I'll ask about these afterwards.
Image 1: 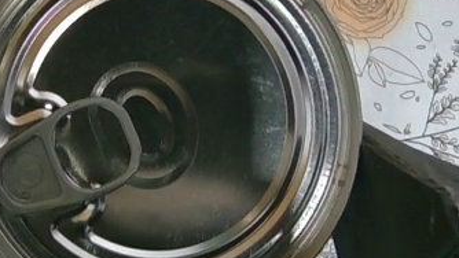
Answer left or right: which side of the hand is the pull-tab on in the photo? left
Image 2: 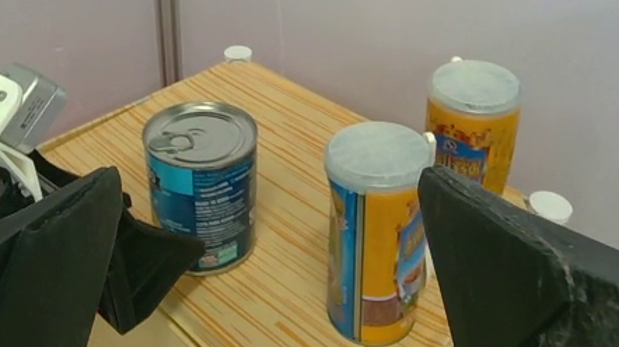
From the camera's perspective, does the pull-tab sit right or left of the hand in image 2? left
